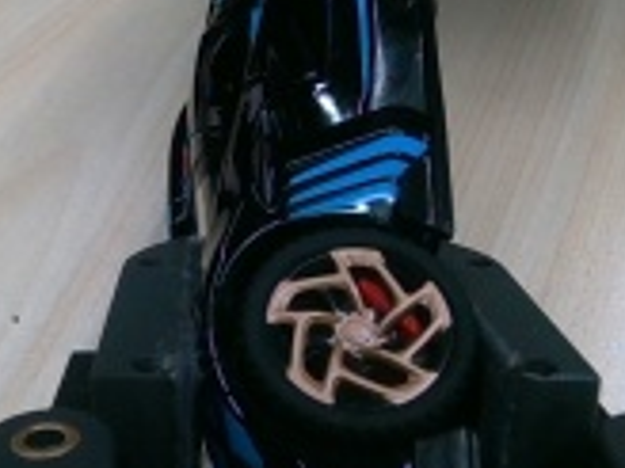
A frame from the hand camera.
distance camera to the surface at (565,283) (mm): 158
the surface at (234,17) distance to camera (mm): 124
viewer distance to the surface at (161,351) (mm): 76
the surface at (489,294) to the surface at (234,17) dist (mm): 59
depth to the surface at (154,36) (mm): 199
